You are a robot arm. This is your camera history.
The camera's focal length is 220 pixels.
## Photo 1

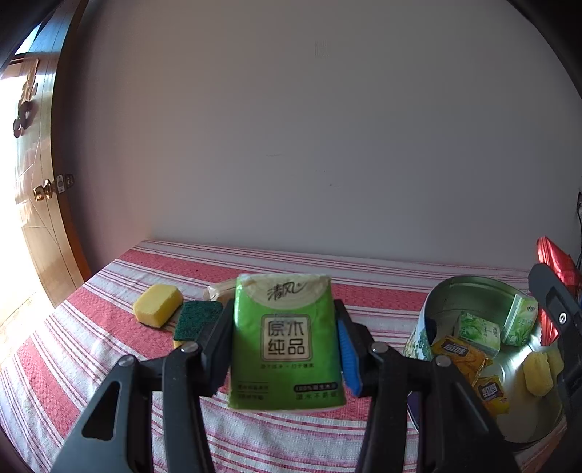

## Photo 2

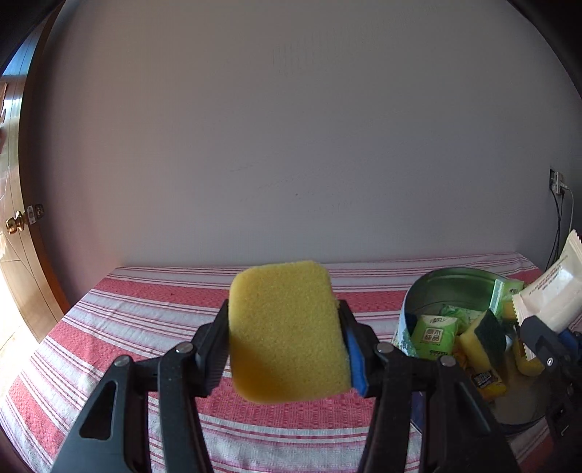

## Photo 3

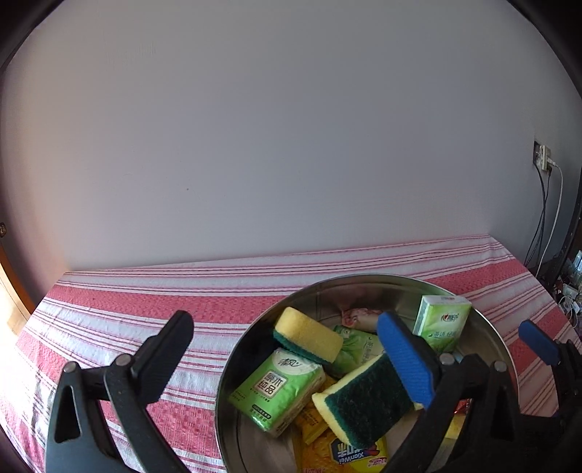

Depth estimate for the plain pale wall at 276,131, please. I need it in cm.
30.4 cm

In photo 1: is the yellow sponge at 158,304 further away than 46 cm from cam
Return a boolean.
false

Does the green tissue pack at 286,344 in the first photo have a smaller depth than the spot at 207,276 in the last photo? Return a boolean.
true

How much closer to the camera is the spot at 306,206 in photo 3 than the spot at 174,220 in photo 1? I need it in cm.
11.5 cm

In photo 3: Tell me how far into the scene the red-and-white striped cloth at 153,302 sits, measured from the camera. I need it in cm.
31.2 cm

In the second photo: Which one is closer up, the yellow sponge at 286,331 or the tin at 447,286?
the yellow sponge

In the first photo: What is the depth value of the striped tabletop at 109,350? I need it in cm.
20.1 cm

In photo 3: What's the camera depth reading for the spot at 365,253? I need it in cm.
39.0 cm

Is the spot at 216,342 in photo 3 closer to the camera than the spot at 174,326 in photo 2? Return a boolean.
true

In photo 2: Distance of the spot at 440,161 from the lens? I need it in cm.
35.7 cm

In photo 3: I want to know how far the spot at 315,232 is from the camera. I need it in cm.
40.3 cm

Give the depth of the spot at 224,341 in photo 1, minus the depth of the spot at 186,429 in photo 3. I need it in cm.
-6.6 cm

